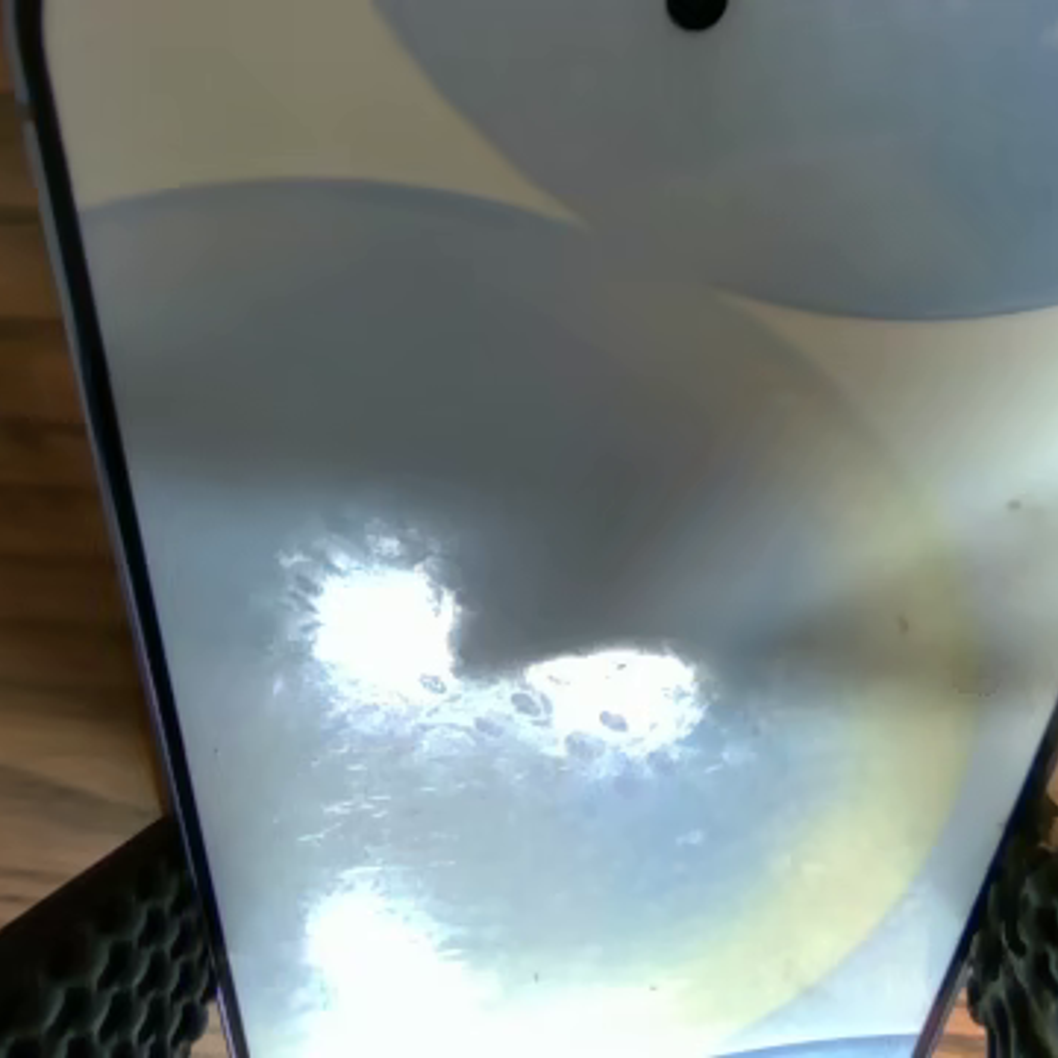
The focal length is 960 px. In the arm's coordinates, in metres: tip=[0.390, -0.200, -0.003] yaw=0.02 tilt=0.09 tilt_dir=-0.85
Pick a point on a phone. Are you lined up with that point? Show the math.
Phone: pixel (656, 324)
Where the gripper would land: (548, 868)
Offset right in the image ≈ 0.006 m
Offset up in the image ≈ 0.057 m
Image right, in the arm's axes = (cos(yaw), sin(yaw)) = (cos(0.02), sin(0.02)) = (1.000, 0.020)
Image up, in the arm's axes = (-sin(yaw), cos(yaw)) = (-0.020, 1.000)
Move = offset right · image right + offset up · image up = 0.006 · (1.000, 0.020) + 0.057 · (-0.020, 1.000) = (0.005, 0.057) m
Goal = tip + move = (0.390, -0.200) + (0.005, 0.057) = (0.395, -0.143) m
Length of the move = √(0.005² + 0.057²) = 0.057 m
Lined up (within 0.02 m)? 0.057 ≥ 0.02, so no
